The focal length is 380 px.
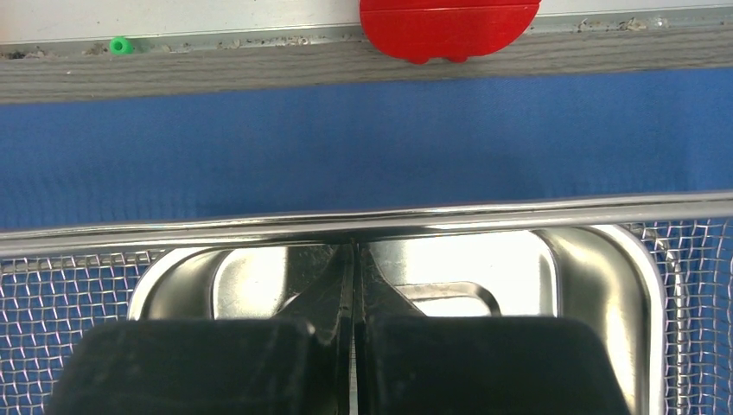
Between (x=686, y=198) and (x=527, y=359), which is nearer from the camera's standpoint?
(x=527, y=359)

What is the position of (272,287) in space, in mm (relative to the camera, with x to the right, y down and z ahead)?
(-36, 31, 152)

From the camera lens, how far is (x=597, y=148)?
6.12 inches

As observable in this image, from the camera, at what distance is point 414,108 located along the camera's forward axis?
15.3 centimetres

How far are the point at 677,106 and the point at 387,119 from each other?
122 millimetres

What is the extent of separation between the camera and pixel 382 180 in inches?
6.09

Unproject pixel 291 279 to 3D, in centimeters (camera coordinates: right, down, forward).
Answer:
(-2.8, 2.7, 15.2)

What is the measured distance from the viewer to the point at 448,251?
15.3cm

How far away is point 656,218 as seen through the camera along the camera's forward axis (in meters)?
0.090

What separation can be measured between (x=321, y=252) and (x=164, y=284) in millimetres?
57

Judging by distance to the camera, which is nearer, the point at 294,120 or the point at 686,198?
the point at 686,198

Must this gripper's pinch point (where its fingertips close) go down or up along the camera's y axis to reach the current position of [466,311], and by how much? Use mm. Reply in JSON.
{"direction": "down", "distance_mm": 24}

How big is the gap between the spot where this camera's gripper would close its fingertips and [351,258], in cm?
2.2

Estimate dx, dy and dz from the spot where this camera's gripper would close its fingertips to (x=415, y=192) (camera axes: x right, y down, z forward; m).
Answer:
(0.025, -0.026, 0.006)

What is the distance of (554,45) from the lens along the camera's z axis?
15.5 centimetres

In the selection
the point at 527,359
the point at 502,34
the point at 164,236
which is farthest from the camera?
the point at 502,34

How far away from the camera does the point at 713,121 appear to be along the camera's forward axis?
156mm

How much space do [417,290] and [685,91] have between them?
140 millimetres

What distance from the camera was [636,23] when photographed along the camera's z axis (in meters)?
0.175

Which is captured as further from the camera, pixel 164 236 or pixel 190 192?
pixel 190 192

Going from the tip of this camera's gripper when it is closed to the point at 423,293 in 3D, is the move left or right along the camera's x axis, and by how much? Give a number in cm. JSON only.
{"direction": "right", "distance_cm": 2.9}

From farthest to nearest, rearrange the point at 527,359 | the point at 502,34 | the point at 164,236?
1. the point at 502,34
2. the point at 164,236
3. the point at 527,359

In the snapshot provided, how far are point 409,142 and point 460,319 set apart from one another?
126mm

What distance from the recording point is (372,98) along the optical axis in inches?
6.00

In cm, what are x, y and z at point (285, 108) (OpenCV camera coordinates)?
(-3.1, -4.2, 15.2)

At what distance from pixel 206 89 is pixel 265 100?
0.026 m

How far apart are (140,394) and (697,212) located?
0.382 feet
